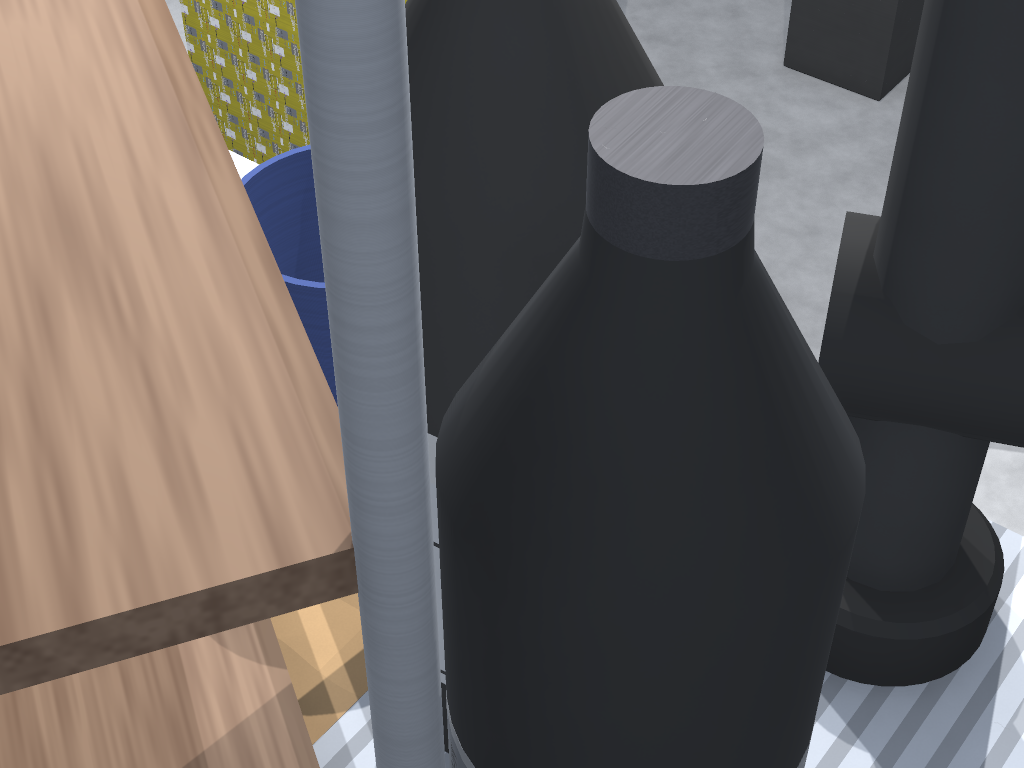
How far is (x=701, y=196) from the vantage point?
0.855ft

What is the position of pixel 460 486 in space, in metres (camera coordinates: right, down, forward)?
(-0.010, 0.020, 0.309)

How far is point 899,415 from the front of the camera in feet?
1.602

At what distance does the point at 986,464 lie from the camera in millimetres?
1892

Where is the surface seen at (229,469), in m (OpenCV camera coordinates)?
(-0.050, 0.015, 0.281)

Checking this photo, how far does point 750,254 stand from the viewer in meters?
0.280

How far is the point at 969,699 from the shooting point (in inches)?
22.01

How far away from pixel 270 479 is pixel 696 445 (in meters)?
0.076

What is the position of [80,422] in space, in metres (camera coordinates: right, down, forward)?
(-0.079, 0.007, 0.290)

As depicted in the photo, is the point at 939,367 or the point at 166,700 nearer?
the point at 939,367

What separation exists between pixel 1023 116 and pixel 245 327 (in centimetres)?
21.2

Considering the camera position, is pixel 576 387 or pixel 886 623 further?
pixel 886 623

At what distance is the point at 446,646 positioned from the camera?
353mm

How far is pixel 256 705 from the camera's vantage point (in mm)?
543

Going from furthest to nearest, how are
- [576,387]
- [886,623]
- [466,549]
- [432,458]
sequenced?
1. [886,623]
2. [432,458]
3. [466,549]
4. [576,387]

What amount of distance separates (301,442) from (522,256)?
11.6 cm

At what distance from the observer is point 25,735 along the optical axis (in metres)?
0.534

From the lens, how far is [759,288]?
28.5 centimetres

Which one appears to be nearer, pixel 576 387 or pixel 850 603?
pixel 576 387

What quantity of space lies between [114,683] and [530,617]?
292 mm

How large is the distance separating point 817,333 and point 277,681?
160.0cm

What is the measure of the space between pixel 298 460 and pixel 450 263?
0.390 feet

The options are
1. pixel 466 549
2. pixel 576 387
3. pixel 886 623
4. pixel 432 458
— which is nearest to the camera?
pixel 576 387
